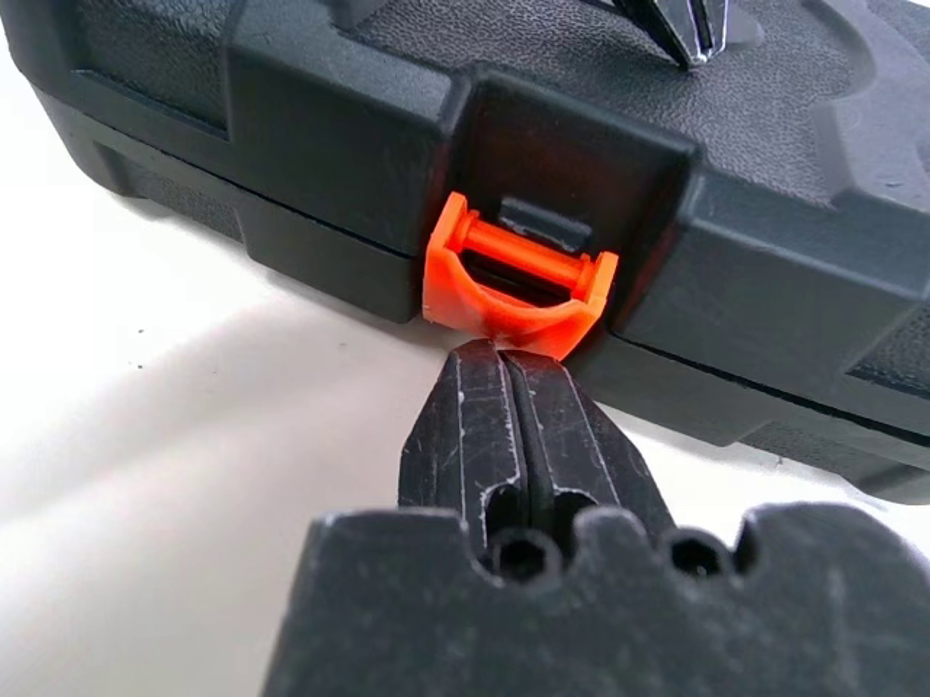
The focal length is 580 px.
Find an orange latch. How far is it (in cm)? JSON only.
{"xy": [496, 283], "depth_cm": 8.9}
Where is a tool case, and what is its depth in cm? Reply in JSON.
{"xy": [753, 185], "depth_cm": 7.9}
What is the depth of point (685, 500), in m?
0.12
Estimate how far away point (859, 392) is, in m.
0.09
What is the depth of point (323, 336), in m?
0.12
